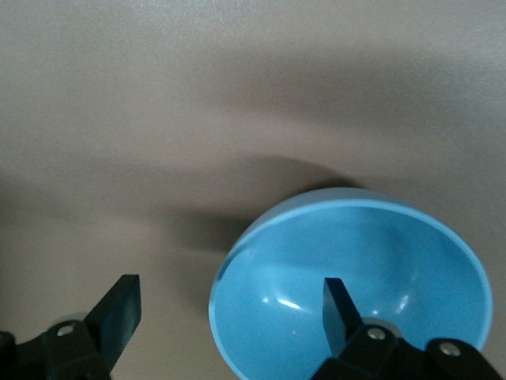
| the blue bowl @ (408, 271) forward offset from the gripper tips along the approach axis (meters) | 0.042 |
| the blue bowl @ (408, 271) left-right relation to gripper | right |
